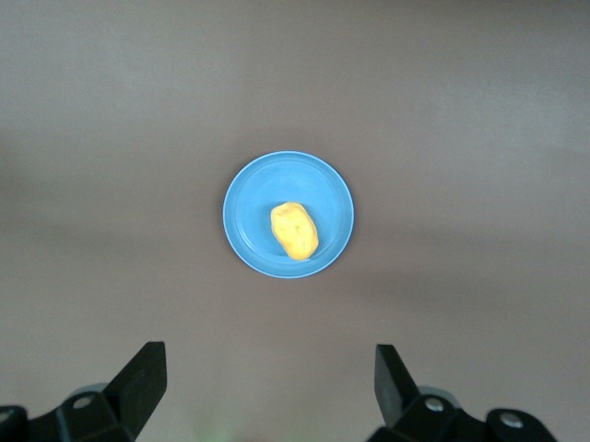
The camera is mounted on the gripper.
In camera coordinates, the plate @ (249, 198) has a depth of 21.7 in.
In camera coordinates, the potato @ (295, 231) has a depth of 20.4 in.
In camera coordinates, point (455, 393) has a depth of 24.9 in.
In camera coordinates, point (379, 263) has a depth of 22.8 in.
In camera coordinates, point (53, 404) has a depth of 25.4 in.
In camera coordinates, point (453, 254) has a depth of 22.7 in.
